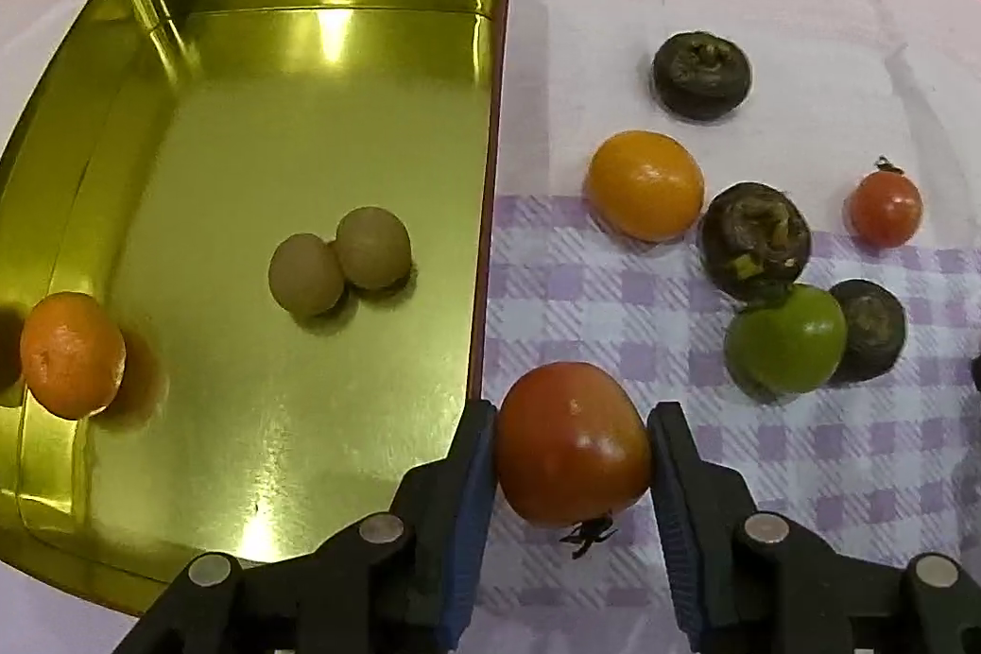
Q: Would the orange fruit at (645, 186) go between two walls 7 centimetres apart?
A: yes
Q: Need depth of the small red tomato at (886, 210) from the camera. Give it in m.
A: Depth: 0.210 metres.
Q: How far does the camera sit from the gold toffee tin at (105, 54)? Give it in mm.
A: I'd estimate 175 millimetres.
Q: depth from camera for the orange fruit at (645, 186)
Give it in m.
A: About 0.186 metres from the camera.
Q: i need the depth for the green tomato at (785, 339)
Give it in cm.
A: It's about 17.1 centimetres away.
